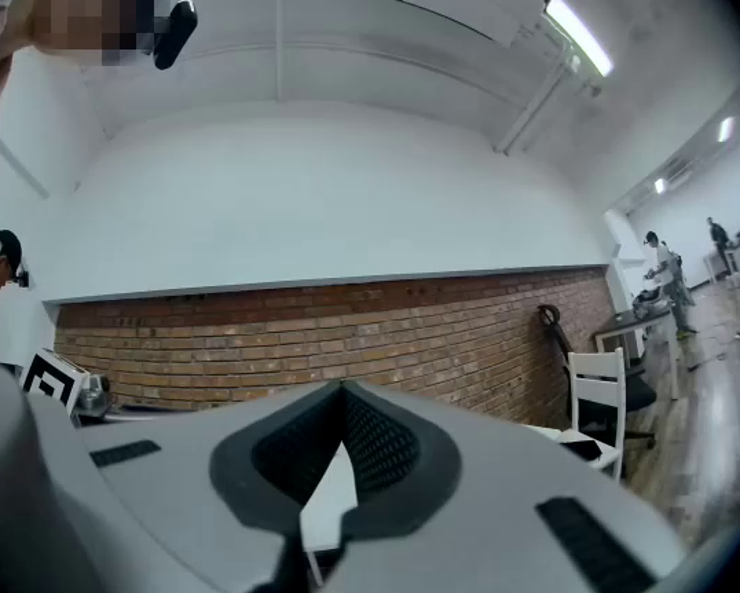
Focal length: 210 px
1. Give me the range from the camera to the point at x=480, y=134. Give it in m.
1.877
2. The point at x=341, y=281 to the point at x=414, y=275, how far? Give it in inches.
14.8
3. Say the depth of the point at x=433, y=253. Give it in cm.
108.3
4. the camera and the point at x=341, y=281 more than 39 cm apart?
yes
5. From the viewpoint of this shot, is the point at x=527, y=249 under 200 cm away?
yes
